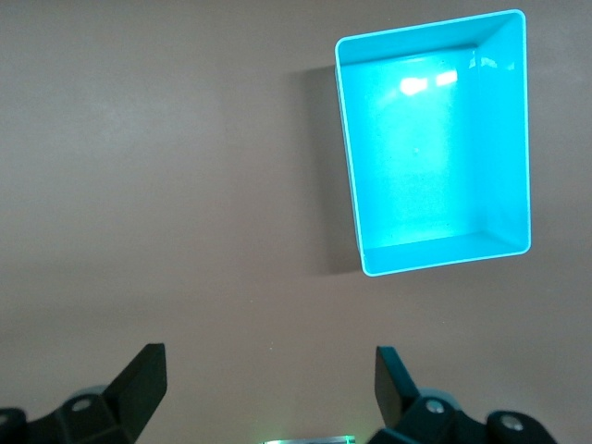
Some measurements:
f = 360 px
Operator: Locate the empty bin with one point. If it isn't there, say 'none'.
Robot: (504, 129)
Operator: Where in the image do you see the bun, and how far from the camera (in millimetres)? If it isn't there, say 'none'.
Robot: none
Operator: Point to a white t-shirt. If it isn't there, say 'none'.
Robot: none
